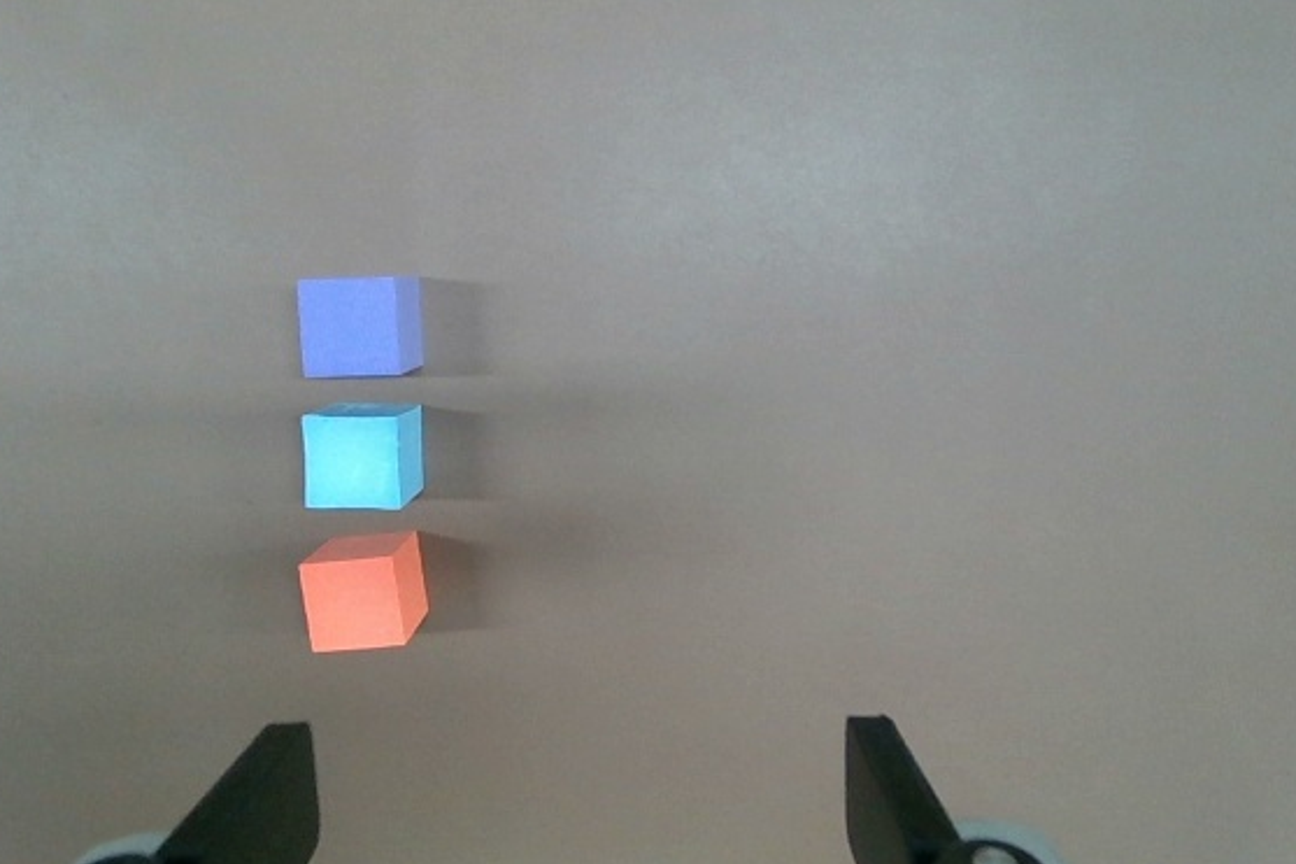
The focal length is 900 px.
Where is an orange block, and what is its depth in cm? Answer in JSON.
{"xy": [364, 578], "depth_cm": 57.4}
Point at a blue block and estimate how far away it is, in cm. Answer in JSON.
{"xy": [364, 448], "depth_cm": 54.6}
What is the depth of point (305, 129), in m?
0.59
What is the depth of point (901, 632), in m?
0.64
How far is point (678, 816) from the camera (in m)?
0.66
